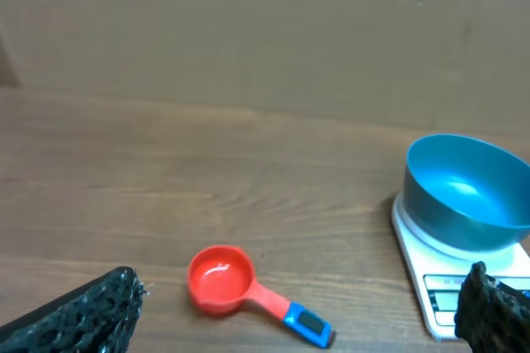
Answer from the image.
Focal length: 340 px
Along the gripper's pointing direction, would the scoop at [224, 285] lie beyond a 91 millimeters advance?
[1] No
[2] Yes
[2]
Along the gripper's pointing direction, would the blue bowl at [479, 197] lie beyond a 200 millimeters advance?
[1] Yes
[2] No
[1]
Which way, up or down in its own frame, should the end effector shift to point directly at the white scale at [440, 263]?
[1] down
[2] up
[1]
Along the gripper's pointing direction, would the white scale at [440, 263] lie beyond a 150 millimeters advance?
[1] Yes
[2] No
[1]
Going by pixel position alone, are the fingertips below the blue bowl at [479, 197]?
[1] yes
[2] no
[1]
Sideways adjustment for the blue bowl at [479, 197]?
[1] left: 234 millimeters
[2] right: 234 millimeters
[2]
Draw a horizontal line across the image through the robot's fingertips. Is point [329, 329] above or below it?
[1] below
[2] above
[1]
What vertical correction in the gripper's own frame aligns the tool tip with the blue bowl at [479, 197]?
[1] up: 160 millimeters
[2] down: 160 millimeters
[2]
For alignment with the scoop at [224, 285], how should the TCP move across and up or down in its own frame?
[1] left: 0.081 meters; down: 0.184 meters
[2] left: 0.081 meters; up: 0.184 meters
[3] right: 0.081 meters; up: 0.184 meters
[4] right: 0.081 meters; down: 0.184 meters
[1]
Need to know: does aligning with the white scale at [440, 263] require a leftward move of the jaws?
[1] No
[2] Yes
[1]
